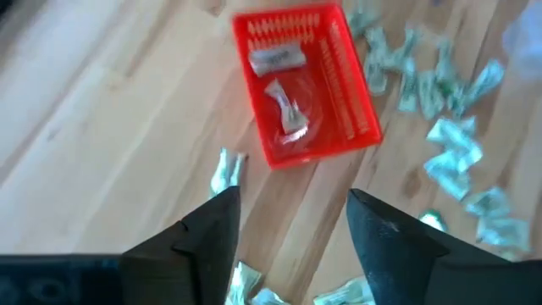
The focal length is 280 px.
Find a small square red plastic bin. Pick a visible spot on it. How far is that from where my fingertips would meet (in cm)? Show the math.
Where the fingertips would meet: at (298, 203), depth ~ 11.0 cm
Small square red plastic bin: at (311, 24), depth ~ 29.3 cm
Ahead = object depth - fingertip depth = 29.3 - 11.0 = 18.3 cm
Right of the fingertips ~ 3.1 cm
Down from the fingertips ~ -15.8 cm
Total distance = sqrt(ahead**2 + right**2 + down**2) = sqrt(18.3**2 + 3.1**2 + (-15.8)**2) = 24.4 cm
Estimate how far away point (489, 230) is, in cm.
31.3
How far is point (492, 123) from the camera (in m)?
0.343
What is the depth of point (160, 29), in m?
0.303
